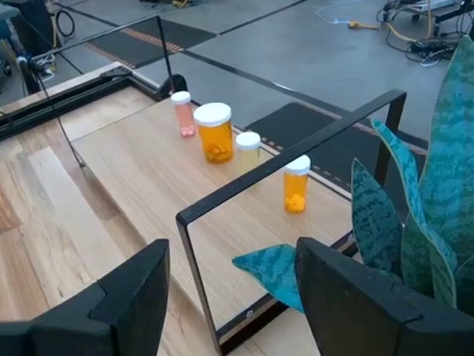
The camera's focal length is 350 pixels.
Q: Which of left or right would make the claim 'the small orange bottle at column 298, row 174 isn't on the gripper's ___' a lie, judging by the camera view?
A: Right
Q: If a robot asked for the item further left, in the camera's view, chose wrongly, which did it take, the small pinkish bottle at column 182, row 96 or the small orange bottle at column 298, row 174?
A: The small orange bottle
